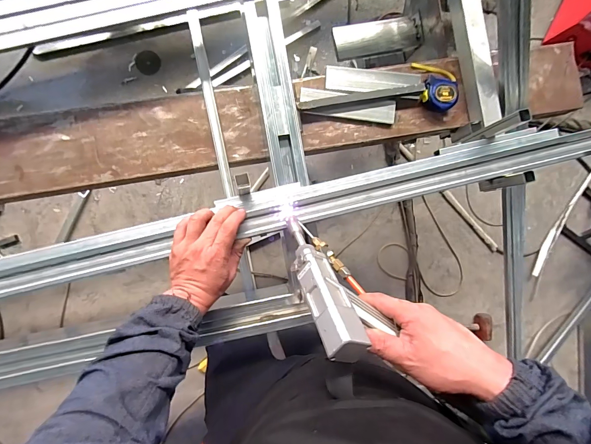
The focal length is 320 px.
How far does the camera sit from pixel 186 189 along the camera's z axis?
127.6 centimetres

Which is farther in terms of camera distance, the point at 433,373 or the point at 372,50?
the point at 372,50

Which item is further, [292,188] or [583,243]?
[583,243]

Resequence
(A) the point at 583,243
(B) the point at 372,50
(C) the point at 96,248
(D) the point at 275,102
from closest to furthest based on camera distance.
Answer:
1. (C) the point at 96,248
2. (D) the point at 275,102
3. (B) the point at 372,50
4. (A) the point at 583,243

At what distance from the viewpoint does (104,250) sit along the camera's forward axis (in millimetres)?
491

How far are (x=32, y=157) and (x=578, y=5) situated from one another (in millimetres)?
1950

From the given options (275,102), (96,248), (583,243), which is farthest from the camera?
(583,243)

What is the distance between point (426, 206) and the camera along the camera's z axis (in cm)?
135.4

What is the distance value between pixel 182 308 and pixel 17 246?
1.18m

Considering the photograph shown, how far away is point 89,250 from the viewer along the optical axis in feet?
1.60

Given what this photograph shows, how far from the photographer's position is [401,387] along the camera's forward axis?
0.45m

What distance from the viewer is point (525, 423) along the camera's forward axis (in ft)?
0.90

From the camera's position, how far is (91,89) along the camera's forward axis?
1.24 m

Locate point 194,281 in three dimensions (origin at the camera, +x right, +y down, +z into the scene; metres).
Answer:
(-0.143, 0.084, 0.453)

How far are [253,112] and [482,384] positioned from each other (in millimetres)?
568

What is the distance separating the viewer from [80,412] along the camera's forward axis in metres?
0.30

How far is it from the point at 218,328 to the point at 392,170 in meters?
0.40

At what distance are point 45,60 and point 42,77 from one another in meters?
0.06

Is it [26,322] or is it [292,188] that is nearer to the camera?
[292,188]

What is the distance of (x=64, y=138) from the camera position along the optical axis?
0.60 meters

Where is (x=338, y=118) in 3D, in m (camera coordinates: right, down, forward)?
(0.087, -0.211, 0.662)

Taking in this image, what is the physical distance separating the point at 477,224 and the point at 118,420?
145.5 cm

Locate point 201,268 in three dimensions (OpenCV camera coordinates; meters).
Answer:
(-0.132, 0.065, 0.449)
